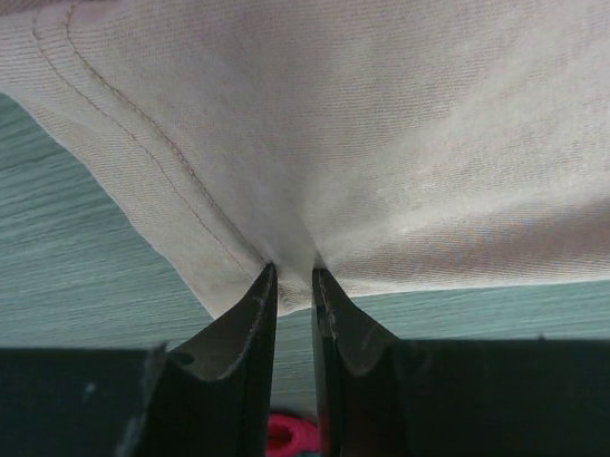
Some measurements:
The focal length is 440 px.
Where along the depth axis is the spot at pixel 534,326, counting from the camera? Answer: 17.5 centimetres.
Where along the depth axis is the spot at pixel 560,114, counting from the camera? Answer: 11.2 centimetres.
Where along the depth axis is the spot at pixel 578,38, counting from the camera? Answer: 9.4 centimetres.
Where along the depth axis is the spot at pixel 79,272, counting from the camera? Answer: 16.9 centimetres.
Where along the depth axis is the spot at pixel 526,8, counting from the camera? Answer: 8.6 centimetres.
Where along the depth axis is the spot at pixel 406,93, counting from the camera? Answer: 10.0 centimetres.
